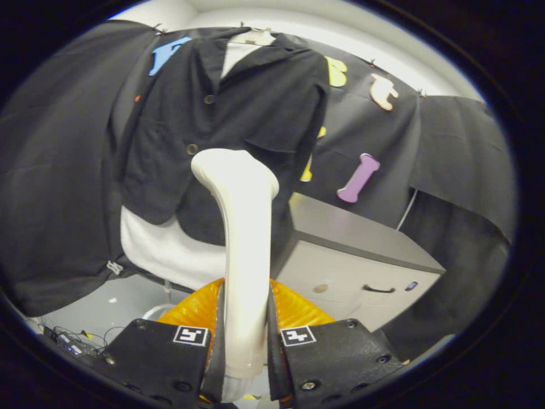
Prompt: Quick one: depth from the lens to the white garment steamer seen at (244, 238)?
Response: 11.9 cm.

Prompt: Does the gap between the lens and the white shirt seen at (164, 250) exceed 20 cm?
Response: Yes.

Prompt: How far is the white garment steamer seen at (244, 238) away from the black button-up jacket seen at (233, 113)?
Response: 29.9 cm.

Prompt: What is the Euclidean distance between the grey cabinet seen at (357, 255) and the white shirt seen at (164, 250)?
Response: 40.2 cm.

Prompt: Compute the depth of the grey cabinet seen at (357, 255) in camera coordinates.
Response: 30.6 cm.

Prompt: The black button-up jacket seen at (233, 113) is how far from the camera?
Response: 30.7 cm.

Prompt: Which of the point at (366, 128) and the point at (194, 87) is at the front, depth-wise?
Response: The point at (194, 87).

